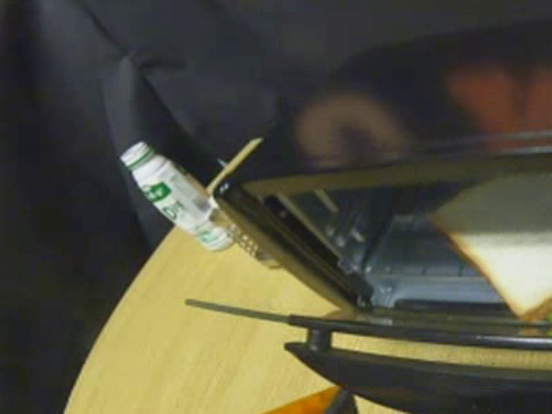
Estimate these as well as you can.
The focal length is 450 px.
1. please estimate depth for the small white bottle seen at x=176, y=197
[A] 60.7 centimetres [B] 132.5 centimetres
[A] 60.7 centimetres
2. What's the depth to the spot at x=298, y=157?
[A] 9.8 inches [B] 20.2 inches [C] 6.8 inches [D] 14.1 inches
[A] 9.8 inches
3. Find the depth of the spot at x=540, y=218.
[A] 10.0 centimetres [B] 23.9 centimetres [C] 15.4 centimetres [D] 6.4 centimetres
[B] 23.9 centimetres
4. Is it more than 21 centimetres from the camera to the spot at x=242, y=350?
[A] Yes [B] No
[A] Yes
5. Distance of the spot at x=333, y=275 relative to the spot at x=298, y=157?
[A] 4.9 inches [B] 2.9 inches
[A] 4.9 inches
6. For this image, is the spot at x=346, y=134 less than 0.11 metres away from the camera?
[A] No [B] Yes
[A] No
